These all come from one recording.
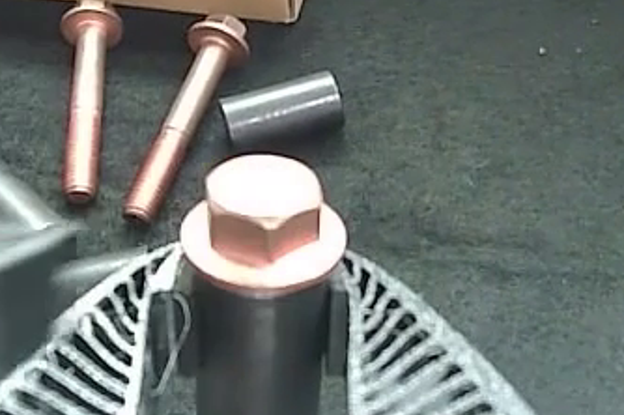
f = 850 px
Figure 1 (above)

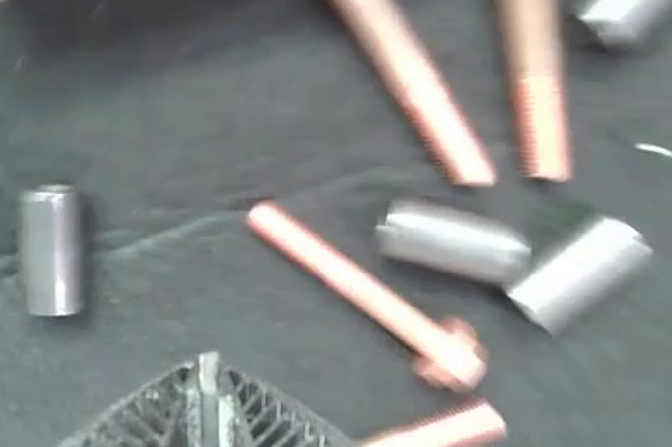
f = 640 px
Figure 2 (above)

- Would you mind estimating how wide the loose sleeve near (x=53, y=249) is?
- Best guess: 1.9 centimetres.
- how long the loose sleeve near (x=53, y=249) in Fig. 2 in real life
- I'd say 3.6 centimetres.
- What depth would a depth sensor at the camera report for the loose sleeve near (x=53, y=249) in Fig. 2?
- The depth is 16.9 centimetres.
